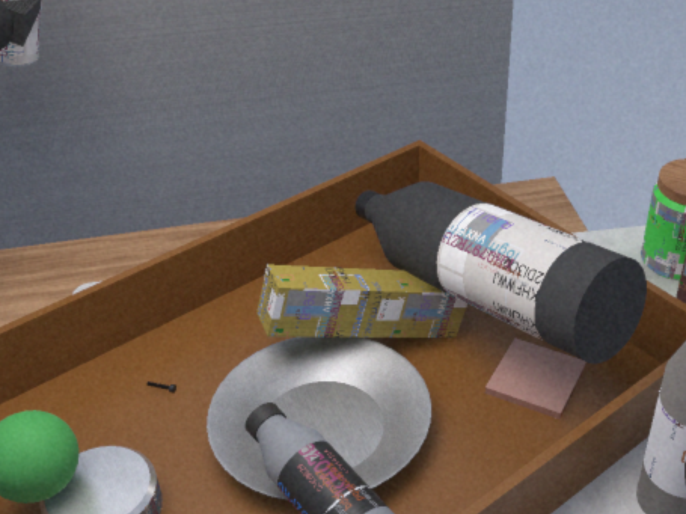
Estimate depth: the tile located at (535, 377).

Depth: 0.819 m.

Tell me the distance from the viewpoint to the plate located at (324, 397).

I'd say 0.822 m.

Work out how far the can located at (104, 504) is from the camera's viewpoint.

Depth: 0.709 m.

